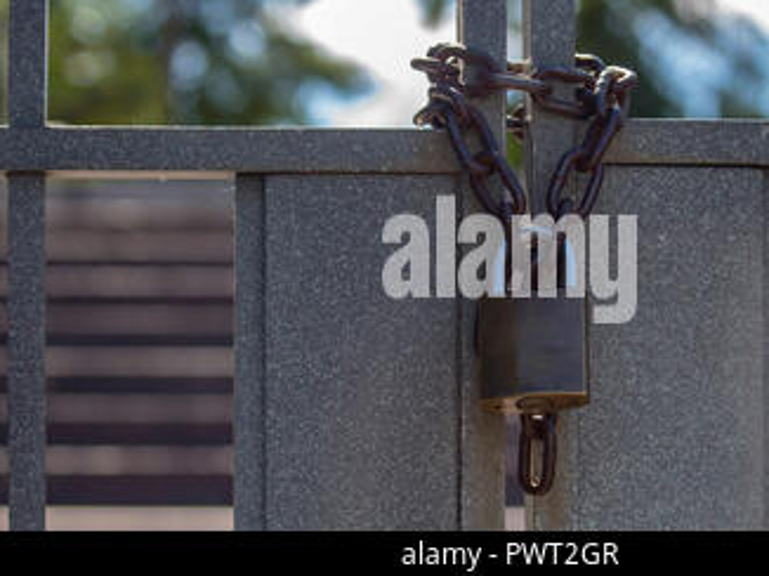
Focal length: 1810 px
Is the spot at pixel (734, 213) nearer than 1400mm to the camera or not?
Yes.
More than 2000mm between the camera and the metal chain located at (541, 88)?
No.
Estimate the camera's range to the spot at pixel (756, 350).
~949mm.
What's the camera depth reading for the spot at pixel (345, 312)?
~931mm.
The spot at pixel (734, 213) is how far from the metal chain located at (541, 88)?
~123mm.
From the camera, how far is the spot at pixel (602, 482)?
~937mm.
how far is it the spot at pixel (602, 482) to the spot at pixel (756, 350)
~107mm.
